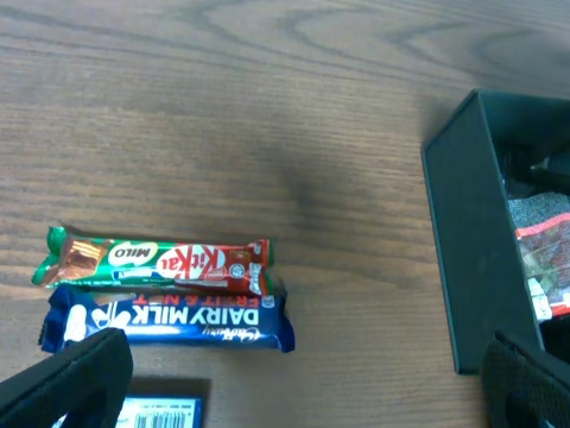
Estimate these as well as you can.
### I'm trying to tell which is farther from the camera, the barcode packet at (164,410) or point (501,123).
Point (501,123).

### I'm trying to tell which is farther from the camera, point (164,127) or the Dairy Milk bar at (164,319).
Point (164,127).

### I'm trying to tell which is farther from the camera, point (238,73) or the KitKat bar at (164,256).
Point (238,73).

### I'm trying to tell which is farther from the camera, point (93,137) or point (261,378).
Point (93,137).

